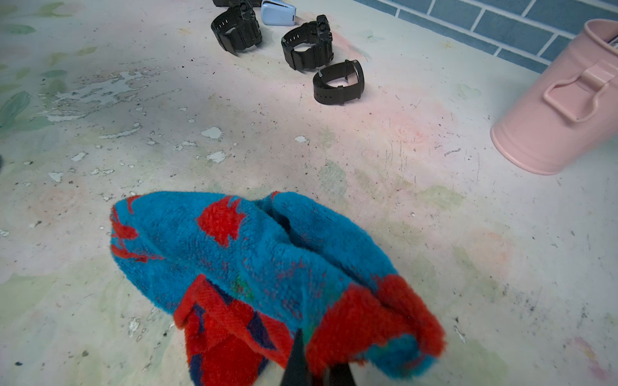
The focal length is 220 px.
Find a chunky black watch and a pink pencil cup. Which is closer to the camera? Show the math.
Chunky black watch: pixel (312, 32), depth ≈ 33.9 cm
Pink pencil cup: pixel (563, 118), depth ≈ 22.0 cm
Comparison: 22.0 < 33.9
Closer to the camera: pink pencil cup
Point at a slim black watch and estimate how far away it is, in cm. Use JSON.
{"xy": [327, 94], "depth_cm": 28.0}
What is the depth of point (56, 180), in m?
0.202
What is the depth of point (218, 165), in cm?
22.7
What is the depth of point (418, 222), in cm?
21.6
